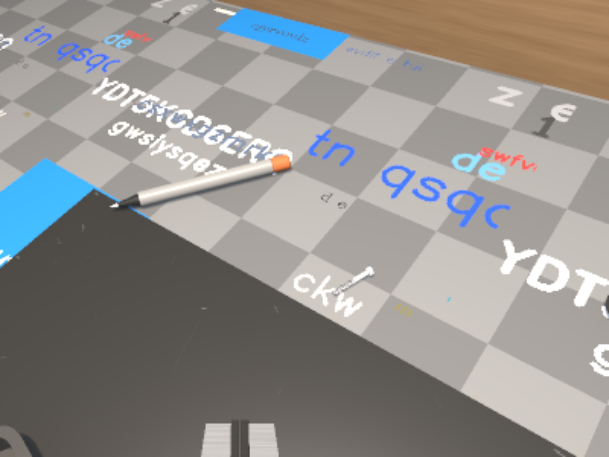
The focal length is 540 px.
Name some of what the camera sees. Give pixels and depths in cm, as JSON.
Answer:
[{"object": "pen", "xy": [207, 182], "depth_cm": 35.4}, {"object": "bolt", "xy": [353, 281], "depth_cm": 30.4}]

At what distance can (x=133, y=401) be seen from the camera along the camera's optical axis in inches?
10.39

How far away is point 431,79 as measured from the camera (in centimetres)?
42.6

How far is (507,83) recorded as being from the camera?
1.368 feet

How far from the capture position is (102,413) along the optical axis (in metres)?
0.260

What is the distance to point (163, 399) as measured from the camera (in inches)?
10.39

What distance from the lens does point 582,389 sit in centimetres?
26.3

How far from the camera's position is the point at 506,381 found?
0.875ft

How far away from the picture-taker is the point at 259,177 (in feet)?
1.206

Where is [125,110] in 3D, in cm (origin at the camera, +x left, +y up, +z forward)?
(14.8, 9.8, 43.0)
